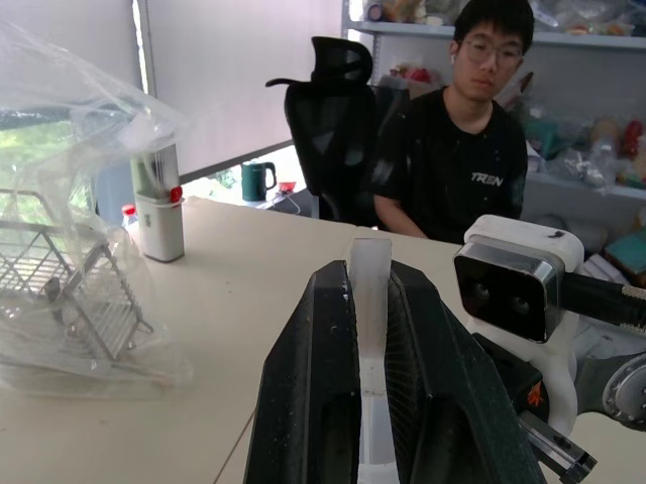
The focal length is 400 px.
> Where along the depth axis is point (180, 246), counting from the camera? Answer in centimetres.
62.6
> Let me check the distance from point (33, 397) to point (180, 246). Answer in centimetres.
29.5
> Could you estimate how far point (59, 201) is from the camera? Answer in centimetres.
33.5
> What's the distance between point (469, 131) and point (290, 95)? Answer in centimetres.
50.9
